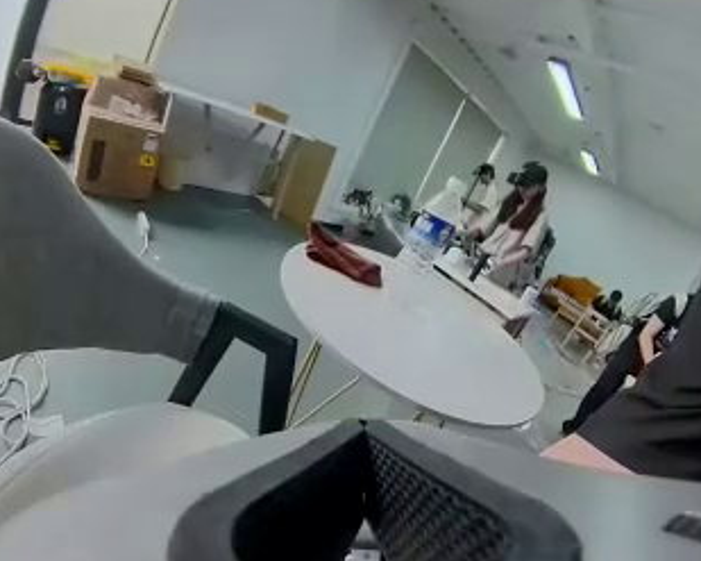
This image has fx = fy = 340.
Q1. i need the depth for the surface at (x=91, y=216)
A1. 33.0 cm

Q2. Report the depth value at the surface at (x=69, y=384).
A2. 79.4 cm

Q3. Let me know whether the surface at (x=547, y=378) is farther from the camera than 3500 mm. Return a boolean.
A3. false

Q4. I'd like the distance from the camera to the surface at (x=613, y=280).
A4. 473.6 cm

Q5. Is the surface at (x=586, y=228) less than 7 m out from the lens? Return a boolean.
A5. true

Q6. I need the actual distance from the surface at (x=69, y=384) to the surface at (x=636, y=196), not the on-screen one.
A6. 669.2 cm

